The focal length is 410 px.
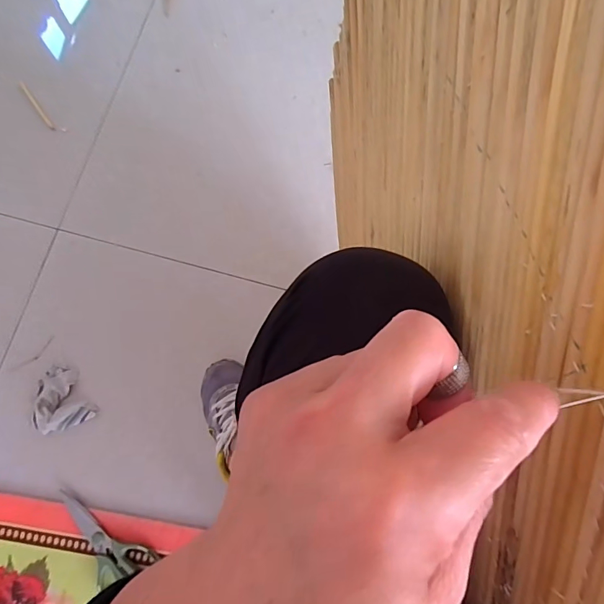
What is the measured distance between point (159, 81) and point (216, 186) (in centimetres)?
24.8

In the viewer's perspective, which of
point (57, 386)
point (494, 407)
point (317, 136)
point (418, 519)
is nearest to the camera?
point (418, 519)

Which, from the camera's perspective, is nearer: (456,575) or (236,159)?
(456,575)

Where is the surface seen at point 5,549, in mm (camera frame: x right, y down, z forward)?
(-482, 402, 672)

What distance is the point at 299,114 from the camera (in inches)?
31.61

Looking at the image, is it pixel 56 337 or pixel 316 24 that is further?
pixel 316 24

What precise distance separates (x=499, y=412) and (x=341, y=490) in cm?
5.0

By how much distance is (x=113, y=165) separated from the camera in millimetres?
783

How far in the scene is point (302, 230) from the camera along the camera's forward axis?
74.2 cm

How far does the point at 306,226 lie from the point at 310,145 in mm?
167

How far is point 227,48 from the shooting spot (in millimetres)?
835

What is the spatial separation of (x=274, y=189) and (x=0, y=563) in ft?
2.542

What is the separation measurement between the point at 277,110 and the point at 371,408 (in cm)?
80.7

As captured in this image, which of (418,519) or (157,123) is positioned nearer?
(418,519)

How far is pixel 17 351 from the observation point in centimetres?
72.7

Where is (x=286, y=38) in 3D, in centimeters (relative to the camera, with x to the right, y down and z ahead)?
(-3.2, -53.6, 84.0)

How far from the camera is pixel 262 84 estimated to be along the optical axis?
0.817m

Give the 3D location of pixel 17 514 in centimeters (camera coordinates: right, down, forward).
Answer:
(-74.8, 55.9, 108.9)

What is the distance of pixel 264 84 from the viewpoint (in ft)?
2.682

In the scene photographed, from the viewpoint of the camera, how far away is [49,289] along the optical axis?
2.429 ft

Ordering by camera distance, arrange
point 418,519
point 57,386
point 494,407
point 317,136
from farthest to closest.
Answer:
1. point 317,136
2. point 57,386
3. point 494,407
4. point 418,519

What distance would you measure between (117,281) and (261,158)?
35.2 centimetres

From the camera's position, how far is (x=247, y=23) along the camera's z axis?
84.8 centimetres
